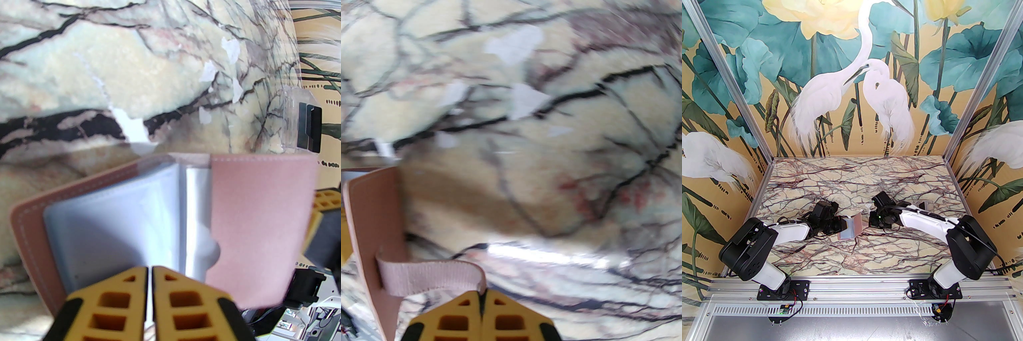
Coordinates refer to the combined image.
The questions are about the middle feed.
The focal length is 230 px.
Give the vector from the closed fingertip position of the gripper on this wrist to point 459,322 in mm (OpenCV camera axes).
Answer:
(-9, 6, -23)

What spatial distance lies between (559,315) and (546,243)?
0.06 m

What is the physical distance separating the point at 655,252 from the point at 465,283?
113mm

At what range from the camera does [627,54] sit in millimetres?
99

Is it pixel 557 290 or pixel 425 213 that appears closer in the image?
pixel 557 290

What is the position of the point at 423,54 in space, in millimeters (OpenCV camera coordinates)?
(-60, -83, 134)

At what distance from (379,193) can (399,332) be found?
205 mm

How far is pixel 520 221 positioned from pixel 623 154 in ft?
0.23

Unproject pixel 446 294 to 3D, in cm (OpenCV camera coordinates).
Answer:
(-5.0, 10.2, 15.5)

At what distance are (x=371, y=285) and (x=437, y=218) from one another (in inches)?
2.65

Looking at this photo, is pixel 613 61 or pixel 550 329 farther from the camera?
pixel 613 61

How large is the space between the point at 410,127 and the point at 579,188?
0.12 m

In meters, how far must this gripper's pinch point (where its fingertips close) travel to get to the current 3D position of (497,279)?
0.06

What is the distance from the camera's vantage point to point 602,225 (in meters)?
0.12

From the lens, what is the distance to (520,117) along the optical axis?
12.2 cm

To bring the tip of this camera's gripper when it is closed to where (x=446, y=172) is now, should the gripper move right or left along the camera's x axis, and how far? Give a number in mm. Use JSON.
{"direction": "left", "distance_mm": 33}

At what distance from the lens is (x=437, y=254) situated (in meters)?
0.15

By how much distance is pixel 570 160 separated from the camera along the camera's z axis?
0.12m

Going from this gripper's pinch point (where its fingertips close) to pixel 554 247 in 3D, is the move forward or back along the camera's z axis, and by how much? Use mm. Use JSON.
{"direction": "forward", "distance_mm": 36}

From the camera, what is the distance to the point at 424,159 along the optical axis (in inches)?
5.64

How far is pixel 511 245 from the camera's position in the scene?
0.13 meters

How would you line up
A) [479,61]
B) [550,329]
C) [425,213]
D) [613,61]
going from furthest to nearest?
1. [425,213]
2. [479,61]
3. [613,61]
4. [550,329]

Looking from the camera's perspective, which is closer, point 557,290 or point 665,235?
point 665,235

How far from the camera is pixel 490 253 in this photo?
13.8cm

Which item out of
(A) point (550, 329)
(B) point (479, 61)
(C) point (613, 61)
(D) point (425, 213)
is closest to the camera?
(A) point (550, 329)

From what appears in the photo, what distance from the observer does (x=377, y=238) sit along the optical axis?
0.357 feet

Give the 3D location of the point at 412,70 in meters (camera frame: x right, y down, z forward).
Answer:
(-0.069, -0.073, 0.138)
